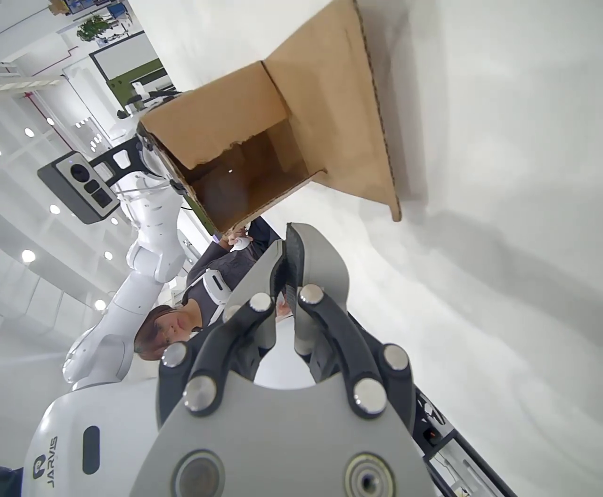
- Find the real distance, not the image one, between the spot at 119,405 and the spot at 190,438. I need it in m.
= 0.489
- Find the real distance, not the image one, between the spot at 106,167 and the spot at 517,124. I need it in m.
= 0.351
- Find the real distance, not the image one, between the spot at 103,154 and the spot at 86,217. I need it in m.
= 0.081
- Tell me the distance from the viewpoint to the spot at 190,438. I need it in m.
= 0.050
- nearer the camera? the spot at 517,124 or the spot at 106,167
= spot at 517,124
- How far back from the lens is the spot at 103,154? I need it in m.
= 0.248
